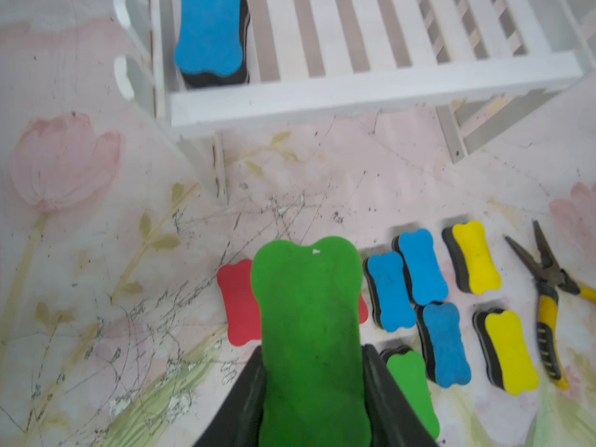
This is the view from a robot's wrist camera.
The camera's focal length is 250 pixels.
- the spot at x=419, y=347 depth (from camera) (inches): 10
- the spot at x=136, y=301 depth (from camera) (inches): 10
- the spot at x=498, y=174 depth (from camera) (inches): 12
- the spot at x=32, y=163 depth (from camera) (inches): 11
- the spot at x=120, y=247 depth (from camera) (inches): 11
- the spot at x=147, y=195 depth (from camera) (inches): 11
